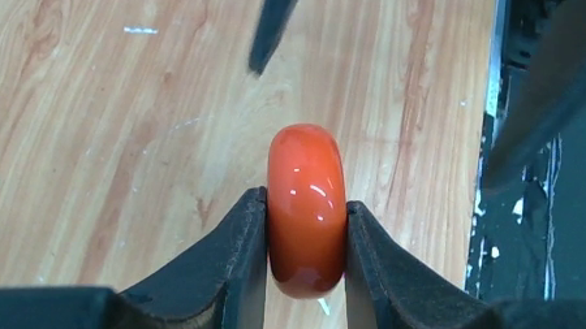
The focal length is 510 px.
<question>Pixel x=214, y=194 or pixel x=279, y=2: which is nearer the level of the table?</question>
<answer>Pixel x=214, y=194.</answer>
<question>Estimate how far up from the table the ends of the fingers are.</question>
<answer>22.8 cm.</answer>
